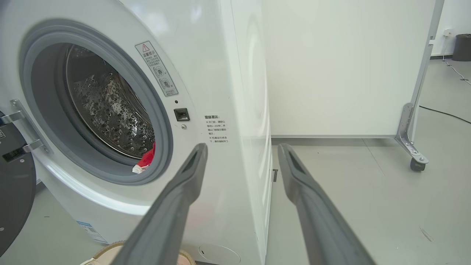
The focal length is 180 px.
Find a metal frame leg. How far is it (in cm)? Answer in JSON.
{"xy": [419, 160], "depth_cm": 70.7}
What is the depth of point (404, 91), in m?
0.744
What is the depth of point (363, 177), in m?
0.761
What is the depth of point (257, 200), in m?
0.395
